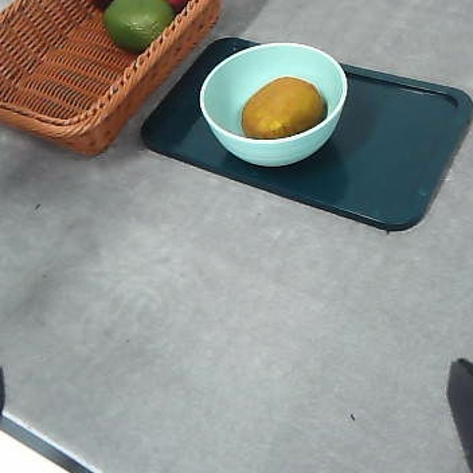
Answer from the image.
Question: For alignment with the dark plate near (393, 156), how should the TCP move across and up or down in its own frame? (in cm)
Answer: Aligning the claw with the dark plate near (393, 156) in gripper coordinates takes 13.9 centimetres right and 5.0 centimetres down.

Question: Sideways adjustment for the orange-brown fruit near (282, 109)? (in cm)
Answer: The left/right displacement of the orange-brown fruit near (282, 109) relative to the tool tip is 4.7 centimetres right.

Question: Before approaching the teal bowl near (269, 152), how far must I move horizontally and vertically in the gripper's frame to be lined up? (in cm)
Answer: To center the teal bowl near (269, 152) on the tool axis, the gripper moves 3.4 centimetres right and 4.1 centimetres down.

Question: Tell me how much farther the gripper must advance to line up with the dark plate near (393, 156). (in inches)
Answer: Along where the gripper points, the separation between its tips and the dark plate near (393, 156) is 15.4 inches.

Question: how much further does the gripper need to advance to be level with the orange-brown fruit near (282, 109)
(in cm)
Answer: The along-axis distance from the fingertips to the orange-brown fruit near (282, 109) works out to 39.7 centimetres.

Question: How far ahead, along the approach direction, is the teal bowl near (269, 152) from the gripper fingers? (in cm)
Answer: Moving straight along its axis, the tool tip reaches the level of the teal bowl near (269, 152) after 36.7 centimetres.

